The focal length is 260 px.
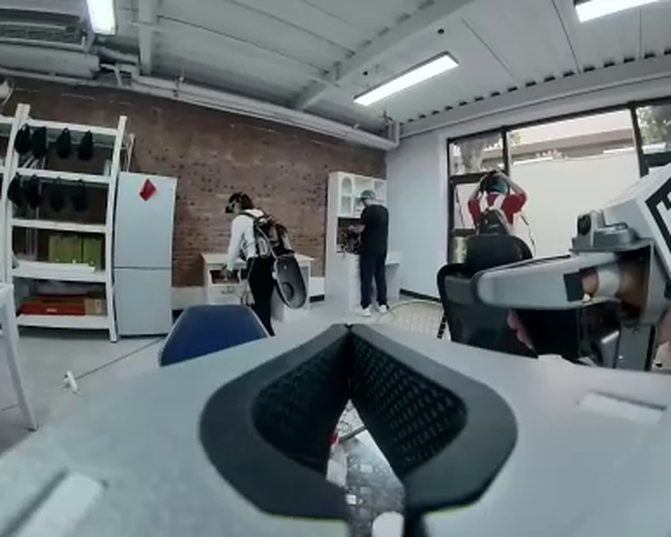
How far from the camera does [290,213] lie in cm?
351.4

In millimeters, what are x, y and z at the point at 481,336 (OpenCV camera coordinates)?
(595, 310, 1024)

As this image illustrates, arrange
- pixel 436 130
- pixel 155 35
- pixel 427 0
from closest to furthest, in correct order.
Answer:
pixel 427 0, pixel 155 35, pixel 436 130

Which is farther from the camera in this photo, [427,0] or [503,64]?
[503,64]

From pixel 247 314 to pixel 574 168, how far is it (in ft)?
12.11

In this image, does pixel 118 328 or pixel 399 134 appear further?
pixel 399 134

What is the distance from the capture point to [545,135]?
2454mm

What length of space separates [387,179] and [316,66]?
253.9 cm

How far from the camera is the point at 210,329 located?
101.8cm

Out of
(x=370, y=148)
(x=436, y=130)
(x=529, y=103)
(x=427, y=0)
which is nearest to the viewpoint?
(x=427, y=0)

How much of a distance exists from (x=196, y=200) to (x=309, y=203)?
5.065ft

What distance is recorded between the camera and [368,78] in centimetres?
245.3

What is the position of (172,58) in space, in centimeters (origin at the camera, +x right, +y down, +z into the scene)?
(-186.5, -216.8, 197.0)

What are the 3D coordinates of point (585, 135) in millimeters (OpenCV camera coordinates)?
(3014, -1377, 2058)

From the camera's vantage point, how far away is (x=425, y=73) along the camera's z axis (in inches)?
69.16

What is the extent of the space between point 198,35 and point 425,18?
6.823ft

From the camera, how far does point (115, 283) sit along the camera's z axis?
1968 mm

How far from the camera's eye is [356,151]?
3.96 metres

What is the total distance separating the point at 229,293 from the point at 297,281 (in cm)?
81.5

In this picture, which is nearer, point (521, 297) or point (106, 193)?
point (521, 297)

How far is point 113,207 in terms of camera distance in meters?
1.83

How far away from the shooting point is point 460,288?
1.06 m

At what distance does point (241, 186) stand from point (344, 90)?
1.72 meters
